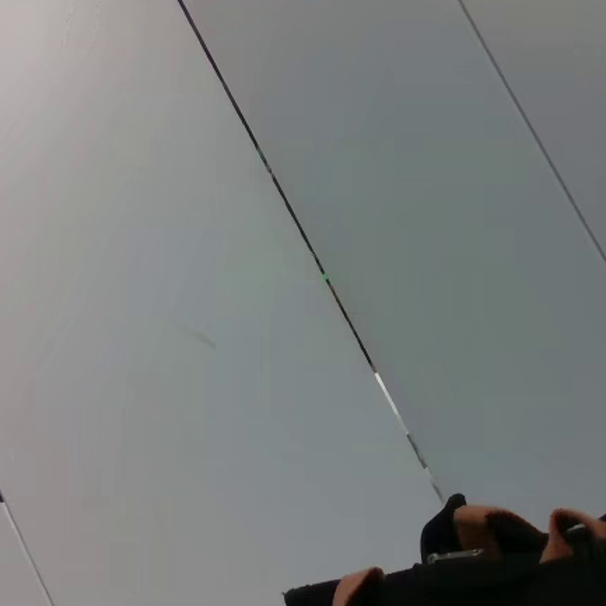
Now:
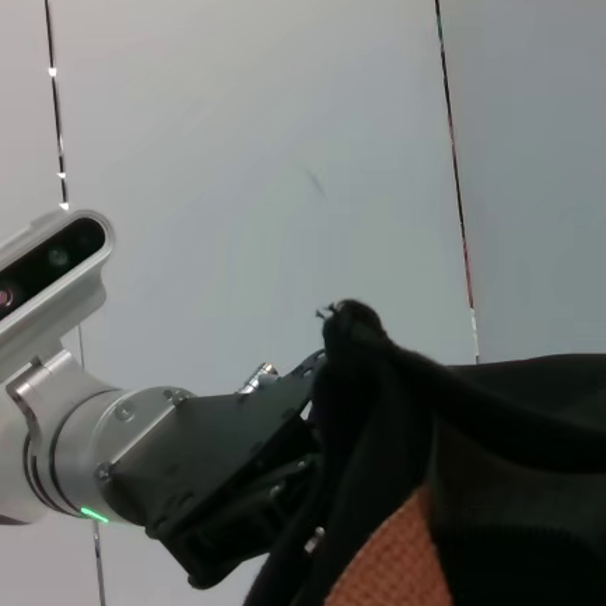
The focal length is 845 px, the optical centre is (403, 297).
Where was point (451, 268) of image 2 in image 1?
[351, 364]
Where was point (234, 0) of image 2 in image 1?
[68, 207]
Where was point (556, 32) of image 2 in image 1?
[360, 137]
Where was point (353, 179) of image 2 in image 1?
[234, 321]
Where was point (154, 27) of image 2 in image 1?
[3, 258]
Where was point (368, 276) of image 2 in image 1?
[280, 401]
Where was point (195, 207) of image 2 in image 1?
[97, 403]
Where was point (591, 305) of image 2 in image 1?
[479, 355]
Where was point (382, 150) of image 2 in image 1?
[251, 285]
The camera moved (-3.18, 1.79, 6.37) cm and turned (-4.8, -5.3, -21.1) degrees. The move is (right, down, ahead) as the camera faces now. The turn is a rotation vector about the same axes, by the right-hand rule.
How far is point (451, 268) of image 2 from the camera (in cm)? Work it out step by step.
Same point in image 1: (351, 364)
Lens distortion: small
Corrected for the turn = (351, 364) rotated by (4.8, 5.3, 21.1) degrees = (420, 286)
Parallax in x = 420 − 451 = -31 px
Pixels from centre = 420 − 403 = 17 px
Depth = (focal length × move right − pixels from centre × move ahead) / parallax = (845 × (-3.18) − 17 × 6.37) / (-31) = (-2687.1 − 108.29) / (-31) = -2795.39 / (-31) = 90.2 cm
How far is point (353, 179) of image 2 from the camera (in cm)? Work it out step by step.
Same point in image 1: (234, 321)
Lens distortion: small
Corrected for the turn = (234, 321) rotated by (4.8, 5.3, 21.1) degrees = (327, 204)
Parallax in x = 327 − 353 = -26 px
Pixels from centre = 327 − 403 = -76 px
Depth = (focal length × move right − pixels from centre × move ahead) / parallax = (845 × (-3.18) − (-76) × 6.37) / (-26) = (-2687.1 − (-484.12)) / (-26) = -2202.98 / (-26) = 84.7 cm
